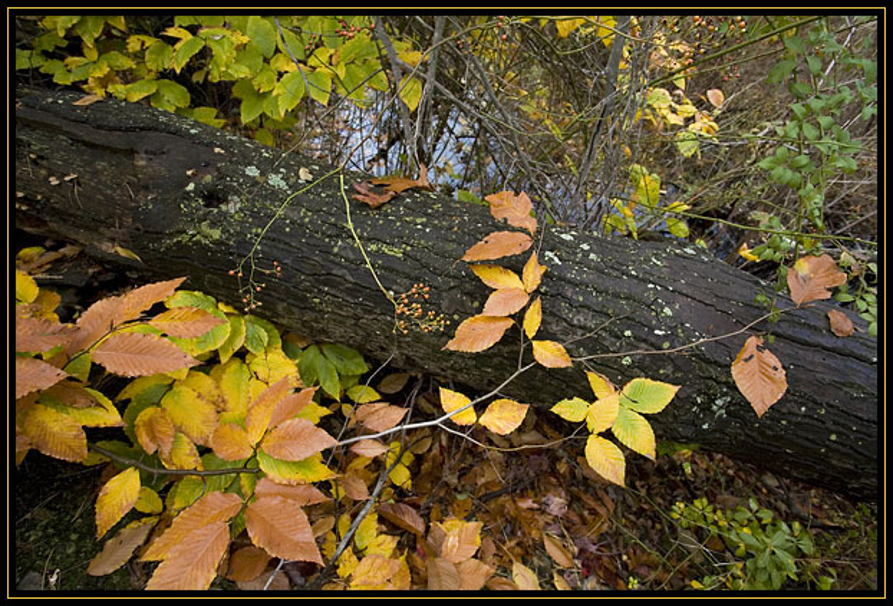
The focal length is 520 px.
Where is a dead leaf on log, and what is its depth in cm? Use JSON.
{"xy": [758, 375], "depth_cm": 60.5}
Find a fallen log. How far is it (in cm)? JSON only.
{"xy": [425, 241], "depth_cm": 68.9}
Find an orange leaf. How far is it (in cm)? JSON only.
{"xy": [141, 355], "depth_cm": 50.8}
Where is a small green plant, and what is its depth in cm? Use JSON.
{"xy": [751, 546], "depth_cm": 72.8}
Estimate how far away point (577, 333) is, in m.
0.661
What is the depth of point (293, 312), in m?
0.702
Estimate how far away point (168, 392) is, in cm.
63.6
